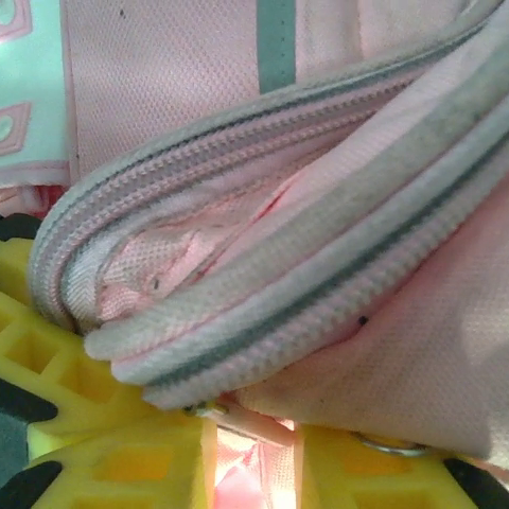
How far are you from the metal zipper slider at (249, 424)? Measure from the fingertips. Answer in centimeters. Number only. 1.5
